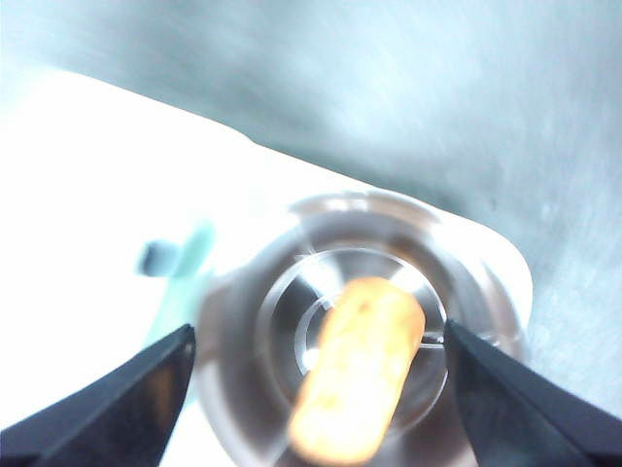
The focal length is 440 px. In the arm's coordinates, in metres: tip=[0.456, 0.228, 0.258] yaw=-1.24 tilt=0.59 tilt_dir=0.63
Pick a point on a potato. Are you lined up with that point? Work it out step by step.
Potato: pixel (372, 330)
Where the gripper would land: (348, 330)
Offset right in the image: about 0.009 m
Offset up in the image: about 0.000 m
Image right, in the arm's axes = (cos(yaw), sin(yaw)) = (cos(-1.24), sin(-1.24)) = (0.325, -0.946)
Image up, in the arm's axes = (-sin(yaw), cos(yaw)) = (0.946, 0.325)
Move = offset right * image right + offset up * image up = 0.009 * (0.325, -0.946) + 0.000 * (0.946, 0.325) = (0.003, -0.009) m
New position = tip + move = (0.456, 0.228) + (0.003, -0.009) = (0.459, 0.219) m
Length of the move = sqrt(0.003^2 + (-0.009)^2) = 0.009 m
Lined up (within 0.02 m)? 0.009 < 0.02, so yes
